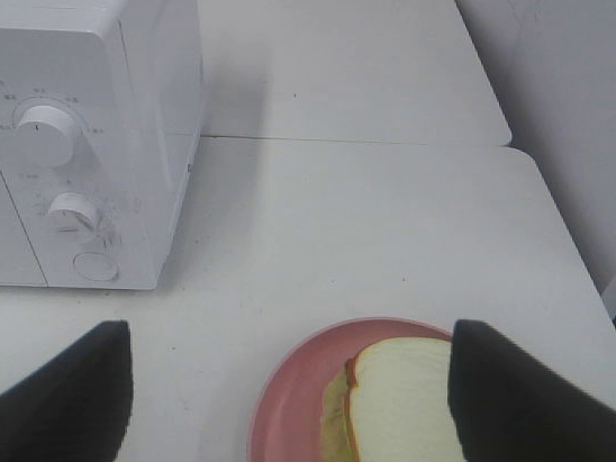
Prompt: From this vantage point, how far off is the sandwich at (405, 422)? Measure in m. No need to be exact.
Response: About 0.38 metres

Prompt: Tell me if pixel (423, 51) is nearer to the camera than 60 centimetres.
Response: No

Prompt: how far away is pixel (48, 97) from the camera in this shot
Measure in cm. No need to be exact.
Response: About 35 centimetres

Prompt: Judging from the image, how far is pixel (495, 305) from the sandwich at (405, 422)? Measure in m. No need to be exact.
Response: About 0.19 metres

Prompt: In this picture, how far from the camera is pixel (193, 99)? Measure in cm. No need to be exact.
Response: About 60 centimetres

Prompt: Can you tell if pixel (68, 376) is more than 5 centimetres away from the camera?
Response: Yes

